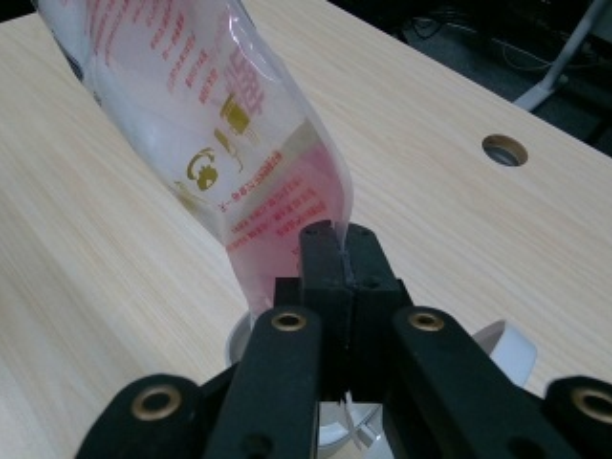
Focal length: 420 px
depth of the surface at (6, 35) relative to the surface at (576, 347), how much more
16.5 centimeters.
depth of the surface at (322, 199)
11.5 centimeters.
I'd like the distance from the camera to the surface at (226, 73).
11.4 centimeters.
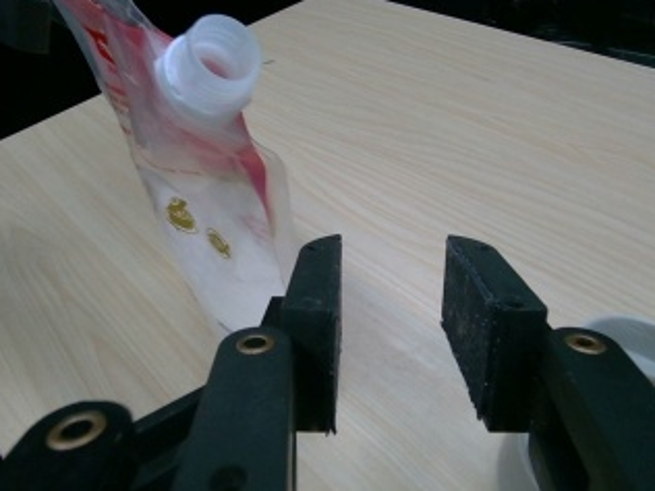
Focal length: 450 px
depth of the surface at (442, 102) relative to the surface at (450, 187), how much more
8.1 centimeters.
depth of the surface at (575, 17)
163.0 centimeters.
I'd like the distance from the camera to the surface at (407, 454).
22.3 centimeters.
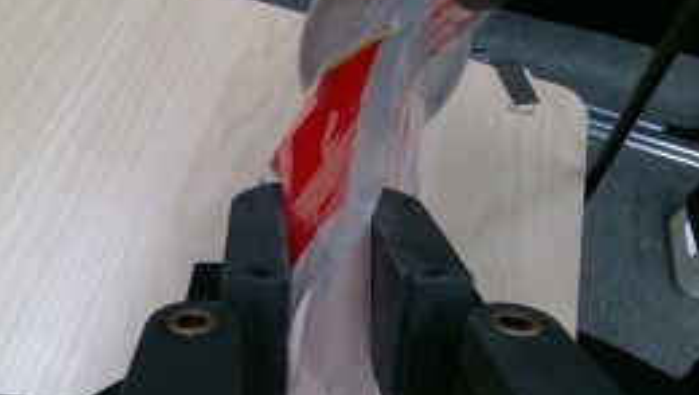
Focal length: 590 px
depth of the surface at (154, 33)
45.0 centimeters.
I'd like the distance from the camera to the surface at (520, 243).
40.9 centimeters.
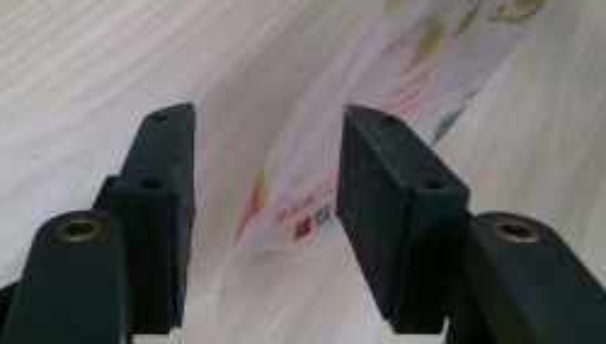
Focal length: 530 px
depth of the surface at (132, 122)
21.9 centimeters.
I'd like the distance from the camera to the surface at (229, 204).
21.4 centimeters.
